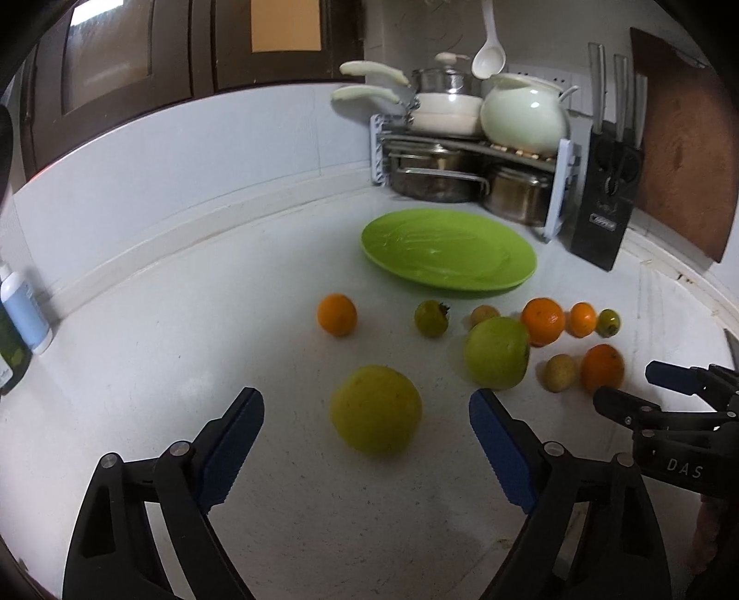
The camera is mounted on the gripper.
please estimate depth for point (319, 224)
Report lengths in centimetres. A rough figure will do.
Its depth is about 43 cm.
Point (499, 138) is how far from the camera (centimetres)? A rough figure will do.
Its depth is about 34 cm.
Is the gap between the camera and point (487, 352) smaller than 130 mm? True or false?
false
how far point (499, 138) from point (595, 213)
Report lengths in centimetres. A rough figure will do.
My estimate is 18 cm.
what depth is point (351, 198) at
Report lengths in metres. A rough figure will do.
I'd say 0.53 m.
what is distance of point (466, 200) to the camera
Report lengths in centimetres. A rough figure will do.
Estimated at 51 cm.
